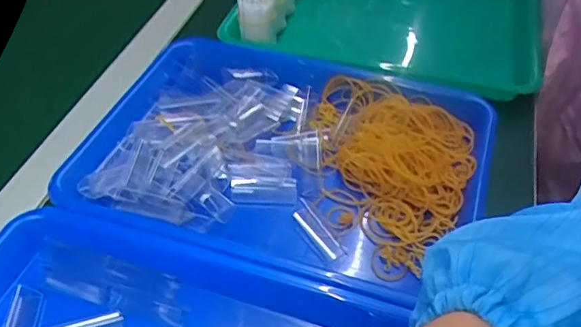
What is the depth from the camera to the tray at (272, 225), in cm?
45.5
